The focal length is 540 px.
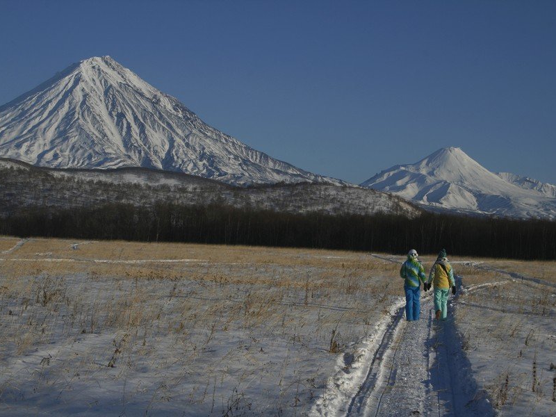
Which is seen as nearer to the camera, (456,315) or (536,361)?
(536,361)

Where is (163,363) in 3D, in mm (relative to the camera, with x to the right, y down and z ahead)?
(-2110, 2858, 9955)

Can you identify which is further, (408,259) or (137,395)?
(408,259)

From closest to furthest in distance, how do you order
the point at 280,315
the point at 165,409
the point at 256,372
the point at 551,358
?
1. the point at 165,409
2. the point at 256,372
3. the point at 551,358
4. the point at 280,315

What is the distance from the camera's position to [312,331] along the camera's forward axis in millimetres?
13542

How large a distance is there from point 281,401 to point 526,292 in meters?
22.1

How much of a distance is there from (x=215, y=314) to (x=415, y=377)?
6925 mm

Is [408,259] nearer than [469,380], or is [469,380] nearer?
[469,380]

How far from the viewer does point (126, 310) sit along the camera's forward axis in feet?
49.4

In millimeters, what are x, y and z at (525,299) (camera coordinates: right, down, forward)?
(10704, 3965, 23116)

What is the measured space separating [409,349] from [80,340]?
7.21 metres

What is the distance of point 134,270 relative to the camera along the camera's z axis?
29.8 metres

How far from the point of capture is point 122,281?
22855mm

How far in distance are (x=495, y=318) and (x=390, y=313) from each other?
3.28m

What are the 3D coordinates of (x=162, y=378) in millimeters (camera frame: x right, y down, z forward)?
(-1947, 2863, 9078)

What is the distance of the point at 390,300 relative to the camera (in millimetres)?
20622

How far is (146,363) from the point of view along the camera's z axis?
32.5 ft

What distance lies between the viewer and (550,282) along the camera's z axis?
36183mm

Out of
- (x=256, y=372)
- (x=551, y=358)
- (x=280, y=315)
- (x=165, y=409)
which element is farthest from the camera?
(x=280, y=315)

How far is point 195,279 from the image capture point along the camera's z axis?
24890mm

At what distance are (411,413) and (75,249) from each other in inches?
2061

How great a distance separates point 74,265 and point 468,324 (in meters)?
23.5

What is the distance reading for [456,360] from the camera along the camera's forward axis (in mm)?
11356
